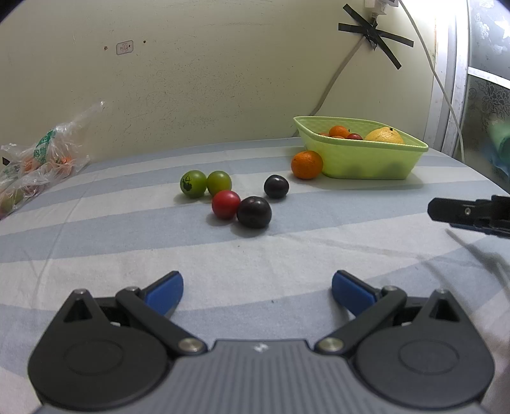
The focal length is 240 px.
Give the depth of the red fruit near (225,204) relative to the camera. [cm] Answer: 20.1 centimeters
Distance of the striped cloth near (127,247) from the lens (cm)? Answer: 18.1 centimeters
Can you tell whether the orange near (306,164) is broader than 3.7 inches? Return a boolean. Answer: False
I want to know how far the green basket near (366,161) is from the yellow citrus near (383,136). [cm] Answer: 5.1 centimeters
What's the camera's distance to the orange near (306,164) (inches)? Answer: 10.4 inches
